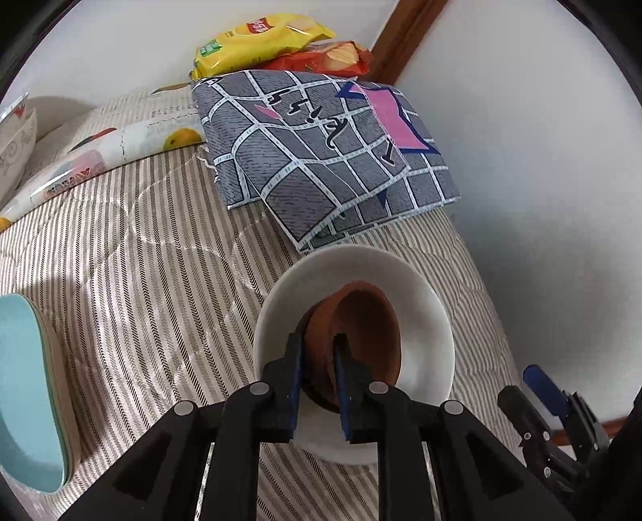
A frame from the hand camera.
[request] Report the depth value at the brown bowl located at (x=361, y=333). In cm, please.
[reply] around 13.5 cm
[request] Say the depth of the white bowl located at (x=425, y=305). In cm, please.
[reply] around 15.0 cm
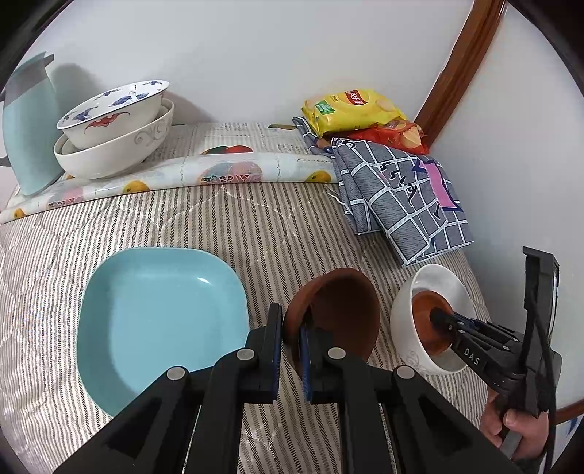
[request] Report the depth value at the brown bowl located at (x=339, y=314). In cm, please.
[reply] around 12.8 cm
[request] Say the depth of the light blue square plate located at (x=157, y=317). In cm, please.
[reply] around 16.0 cm
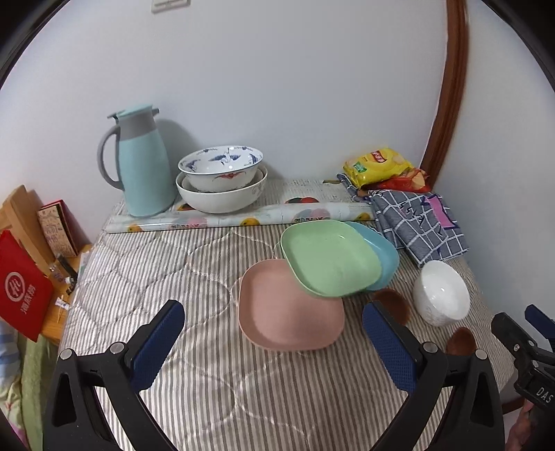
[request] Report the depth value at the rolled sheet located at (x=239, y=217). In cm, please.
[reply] around 40.5 cm
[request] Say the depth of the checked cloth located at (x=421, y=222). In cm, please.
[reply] around 40.8 cm
